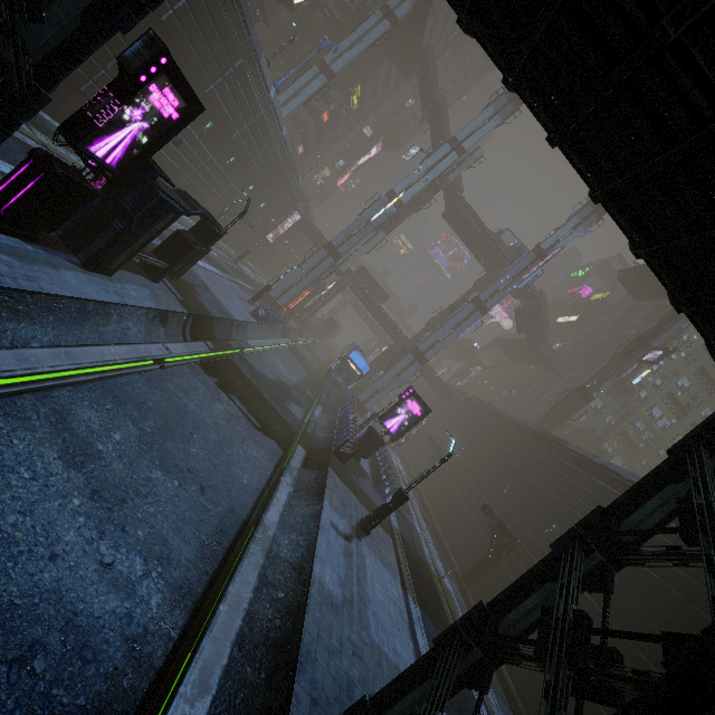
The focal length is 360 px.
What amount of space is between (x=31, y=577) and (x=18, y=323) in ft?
19.0

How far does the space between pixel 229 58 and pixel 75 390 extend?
27.3 meters

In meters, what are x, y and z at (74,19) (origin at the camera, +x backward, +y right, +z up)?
(-6.10, -4.83, 5.77)

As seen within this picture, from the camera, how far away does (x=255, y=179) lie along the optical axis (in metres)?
40.5

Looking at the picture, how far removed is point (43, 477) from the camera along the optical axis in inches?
265

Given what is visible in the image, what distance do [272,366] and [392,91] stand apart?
69.3m

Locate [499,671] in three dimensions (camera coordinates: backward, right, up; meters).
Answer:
(-17.97, 7.16, -15.81)

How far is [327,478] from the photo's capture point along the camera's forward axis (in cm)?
1667

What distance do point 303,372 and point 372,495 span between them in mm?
18379

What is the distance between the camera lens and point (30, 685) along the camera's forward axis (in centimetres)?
469

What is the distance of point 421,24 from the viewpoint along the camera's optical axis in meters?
47.2

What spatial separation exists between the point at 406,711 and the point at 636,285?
201 feet

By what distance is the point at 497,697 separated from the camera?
49.9 feet

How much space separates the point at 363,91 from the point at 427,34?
46.3 feet

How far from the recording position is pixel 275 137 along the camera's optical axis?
37250mm

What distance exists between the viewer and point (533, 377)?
6925 cm

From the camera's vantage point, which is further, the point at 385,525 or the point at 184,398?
the point at 385,525

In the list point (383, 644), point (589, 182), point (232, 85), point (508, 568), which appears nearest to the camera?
point (589, 182)

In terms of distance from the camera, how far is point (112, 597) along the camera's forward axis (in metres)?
6.29

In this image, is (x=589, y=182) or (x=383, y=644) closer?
(x=589, y=182)

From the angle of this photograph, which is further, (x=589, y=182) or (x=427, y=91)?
(x=427, y=91)

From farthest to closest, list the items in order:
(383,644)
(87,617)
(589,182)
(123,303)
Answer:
(123,303) > (383,644) > (589,182) > (87,617)

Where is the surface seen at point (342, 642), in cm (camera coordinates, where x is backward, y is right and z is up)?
(-892, -38, -712)
